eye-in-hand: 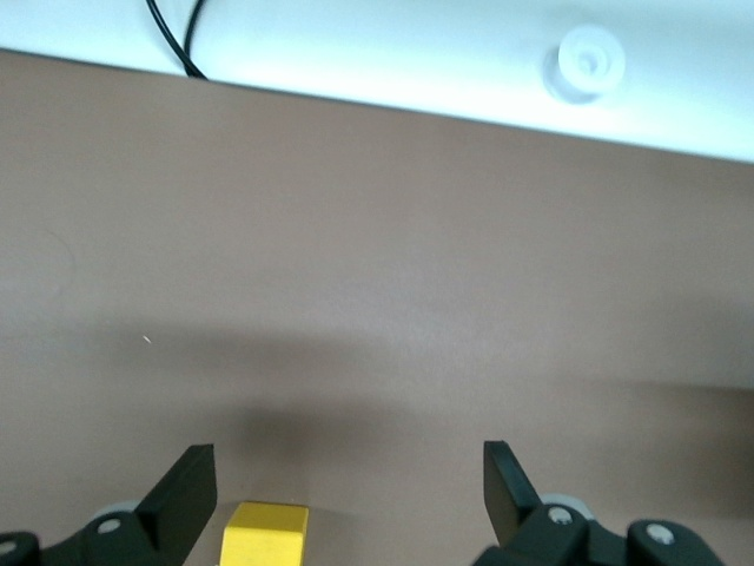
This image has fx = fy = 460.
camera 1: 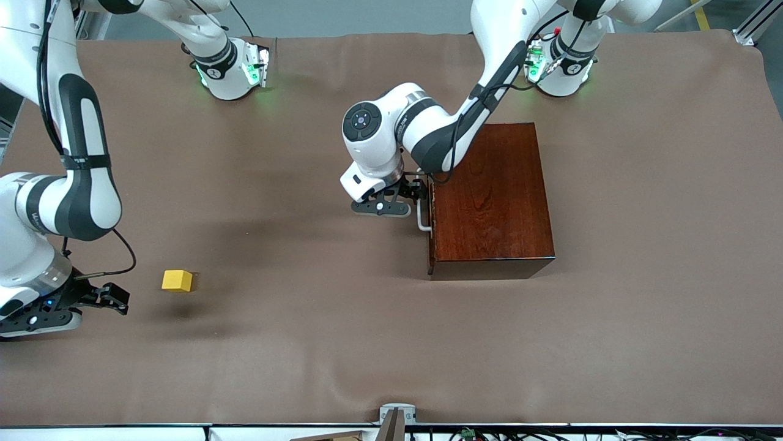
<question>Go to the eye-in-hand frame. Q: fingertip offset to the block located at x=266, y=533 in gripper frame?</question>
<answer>5.9 cm to the left, 10.9 cm down, 10.8 cm forward</answer>
